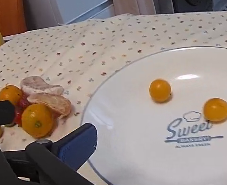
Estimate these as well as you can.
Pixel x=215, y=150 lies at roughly 8 in from the camera.
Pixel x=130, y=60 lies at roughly 15 in from the camera.
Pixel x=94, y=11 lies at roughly 47 in from the camera.
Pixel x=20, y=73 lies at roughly 18 in from the camera.
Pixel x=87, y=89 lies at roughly 14 in from the camera.
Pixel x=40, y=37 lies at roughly 23 in from the camera.
